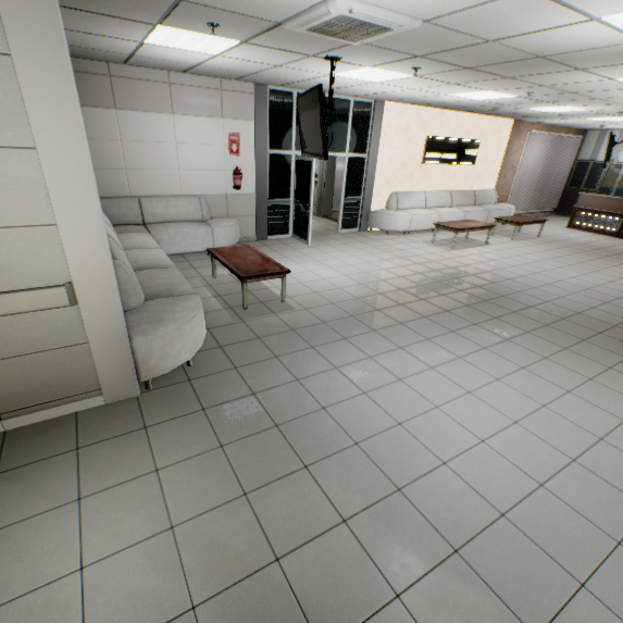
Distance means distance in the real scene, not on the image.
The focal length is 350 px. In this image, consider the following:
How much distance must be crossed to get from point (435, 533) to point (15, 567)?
99.5 inches

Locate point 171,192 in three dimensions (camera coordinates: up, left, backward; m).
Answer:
(2.48, 2.97, -7.38)

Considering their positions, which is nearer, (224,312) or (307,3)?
(307,3)

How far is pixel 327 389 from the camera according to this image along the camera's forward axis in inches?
139

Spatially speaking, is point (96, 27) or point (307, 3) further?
point (96, 27)

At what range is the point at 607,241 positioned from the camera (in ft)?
36.4

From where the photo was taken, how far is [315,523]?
2248 millimetres

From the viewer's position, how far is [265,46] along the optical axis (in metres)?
4.52

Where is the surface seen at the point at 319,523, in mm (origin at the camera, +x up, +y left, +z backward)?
(-1407, -49, -2248)

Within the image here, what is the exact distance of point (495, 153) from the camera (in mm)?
12303

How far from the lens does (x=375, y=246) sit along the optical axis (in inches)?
354

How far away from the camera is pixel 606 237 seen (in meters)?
11.7

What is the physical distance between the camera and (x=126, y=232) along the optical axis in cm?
643

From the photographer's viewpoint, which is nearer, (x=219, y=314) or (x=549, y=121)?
(x=219, y=314)

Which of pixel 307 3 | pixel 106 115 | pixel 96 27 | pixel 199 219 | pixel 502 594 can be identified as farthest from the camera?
pixel 199 219

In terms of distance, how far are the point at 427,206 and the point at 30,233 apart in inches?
421

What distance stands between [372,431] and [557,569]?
145 cm

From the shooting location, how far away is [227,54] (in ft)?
16.7

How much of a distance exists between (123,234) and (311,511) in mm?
5815

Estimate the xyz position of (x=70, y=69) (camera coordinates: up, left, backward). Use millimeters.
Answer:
(1505, 1507, -2196)

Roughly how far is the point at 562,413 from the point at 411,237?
7383 mm

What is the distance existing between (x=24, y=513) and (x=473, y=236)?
37.7ft

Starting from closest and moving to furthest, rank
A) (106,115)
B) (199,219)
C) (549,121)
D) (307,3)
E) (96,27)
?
(307,3), (96,27), (106,115), (199,219), (549,121)
